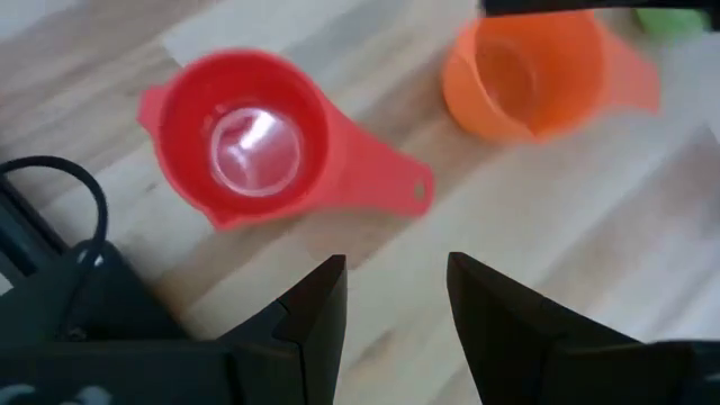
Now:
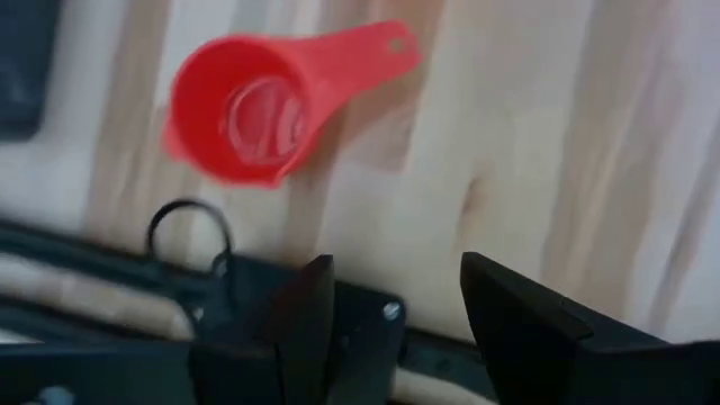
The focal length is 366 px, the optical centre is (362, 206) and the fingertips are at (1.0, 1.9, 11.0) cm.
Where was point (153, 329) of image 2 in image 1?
out of view
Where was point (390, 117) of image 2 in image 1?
[362, 232]
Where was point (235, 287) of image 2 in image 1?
[86, 284]
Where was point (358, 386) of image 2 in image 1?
out of view
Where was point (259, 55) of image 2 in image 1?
[303, 100]
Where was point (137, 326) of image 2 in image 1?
out of view
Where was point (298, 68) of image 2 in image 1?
[330, 142]
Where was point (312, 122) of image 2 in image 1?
[305, 198]
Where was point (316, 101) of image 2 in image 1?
[323, 186]
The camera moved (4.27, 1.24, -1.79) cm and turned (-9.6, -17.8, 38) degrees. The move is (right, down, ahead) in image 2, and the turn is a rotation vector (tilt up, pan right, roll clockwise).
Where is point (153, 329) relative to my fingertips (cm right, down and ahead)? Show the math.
Match in image 1: out of view, so can't triangulate
Estimated depth ~ 23.2 cm
Right of the camera ~ -13.4 cm
Down from the camera ~ 7.9 cm
From the fingertips = (right, down, depth) - fingertips = (-13.4, 7.9, 23.2) - (1.0, 1.9, 11.0) = (-14.4, 6.0, 12.2) cm
Is that point where the fingertips would close? no
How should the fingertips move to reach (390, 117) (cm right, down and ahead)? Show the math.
Match in image 1: (362, 232)
Lens distortion: small
Corrected for the turn = (362, 232) rotated by (9.6, 17.8, -38) degrees = (468, 130)
Parallax in x = 468 - 390 = 78 px
Pixels from centre = 468 - 362 = 106 px
Depth = (focal length * move right - pixels from centre * move ahead) / parallax = (366 * 4.27 - 106 * (-1.79)) / 78 = (1562.82 - (-189.74)) / 78 = 1752.56 / 78 = 22.5 cm
Right of the camera = (x - centre x) * depth / focal length = (390 - 362) * 22.5 / 366 = 1.7 cm
Down from the camera = (y - centre y) * depth / focal length = (117 - 206) * 22.5 / 366 = -5.5 cm
From the fingertips = (right, down, depth) - fingertips = (1.7, -5.5, 22.5) - (1.0, 1.9, 11.0) = (0.7, -7.4, 11.5) cm
Is that point where the fingertips would close? no
